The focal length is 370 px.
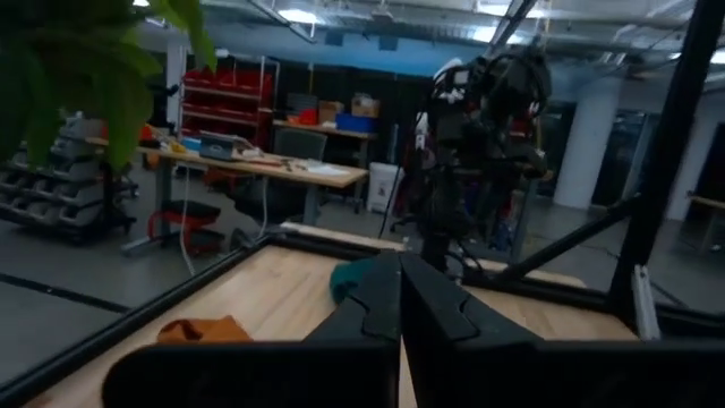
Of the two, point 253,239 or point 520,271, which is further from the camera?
point 253,239

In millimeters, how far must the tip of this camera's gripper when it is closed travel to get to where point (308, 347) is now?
76

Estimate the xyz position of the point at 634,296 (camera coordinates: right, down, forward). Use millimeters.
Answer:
(495, 162, 664)

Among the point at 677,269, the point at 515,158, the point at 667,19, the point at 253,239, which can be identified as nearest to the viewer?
the point at 515,158

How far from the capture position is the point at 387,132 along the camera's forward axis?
16.266ft

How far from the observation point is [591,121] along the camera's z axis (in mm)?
4961

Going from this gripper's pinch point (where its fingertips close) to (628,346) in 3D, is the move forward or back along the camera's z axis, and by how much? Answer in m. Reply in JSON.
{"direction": "back", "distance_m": 0.075}

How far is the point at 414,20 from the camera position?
4.803 m

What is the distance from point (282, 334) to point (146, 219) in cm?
344.9

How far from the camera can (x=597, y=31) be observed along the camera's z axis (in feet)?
14.524

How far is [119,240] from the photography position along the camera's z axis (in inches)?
114.35

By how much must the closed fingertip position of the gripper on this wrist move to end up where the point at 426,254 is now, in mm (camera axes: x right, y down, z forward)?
(120, 79, 667)

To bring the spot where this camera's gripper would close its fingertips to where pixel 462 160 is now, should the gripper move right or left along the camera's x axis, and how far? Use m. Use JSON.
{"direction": "right", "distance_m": 0.136}

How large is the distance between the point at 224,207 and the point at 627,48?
5.207 m

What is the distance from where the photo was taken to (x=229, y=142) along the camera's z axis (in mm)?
2354

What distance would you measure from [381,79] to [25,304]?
434.2cm

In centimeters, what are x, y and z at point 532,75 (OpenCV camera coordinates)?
(22.8, -17.9, 49.4)

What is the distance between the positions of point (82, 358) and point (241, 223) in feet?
9.887

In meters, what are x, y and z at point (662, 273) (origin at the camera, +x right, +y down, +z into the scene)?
(2.749, 0.609, 3.352)

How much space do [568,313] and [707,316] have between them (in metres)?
0.259

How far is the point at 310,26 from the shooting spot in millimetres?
5241

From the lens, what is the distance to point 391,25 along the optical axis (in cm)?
497.2

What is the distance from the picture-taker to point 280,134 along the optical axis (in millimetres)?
3244

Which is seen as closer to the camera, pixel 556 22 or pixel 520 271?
pixel 520 271

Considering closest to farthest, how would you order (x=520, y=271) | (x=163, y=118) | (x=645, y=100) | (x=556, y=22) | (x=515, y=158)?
(x=515, y=158) → (x=520, y=271) → (x=163, y=118) → (x=556, y=22) → (x=645, y=100)

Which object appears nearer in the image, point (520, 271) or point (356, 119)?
point (520, 271)

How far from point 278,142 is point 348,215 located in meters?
1.637
